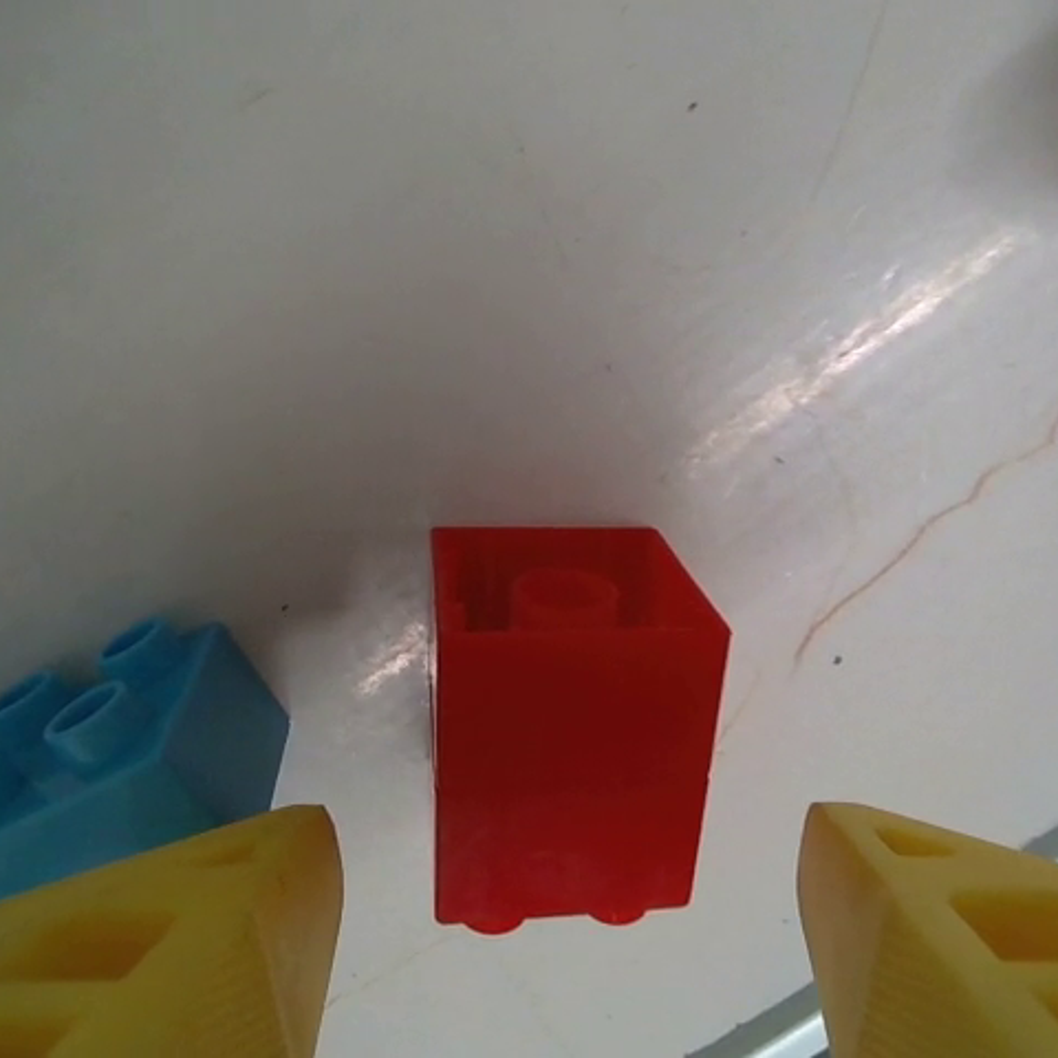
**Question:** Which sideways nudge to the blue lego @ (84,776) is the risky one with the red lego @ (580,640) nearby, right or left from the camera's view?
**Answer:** right

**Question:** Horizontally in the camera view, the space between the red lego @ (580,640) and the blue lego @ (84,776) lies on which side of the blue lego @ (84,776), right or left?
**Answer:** right

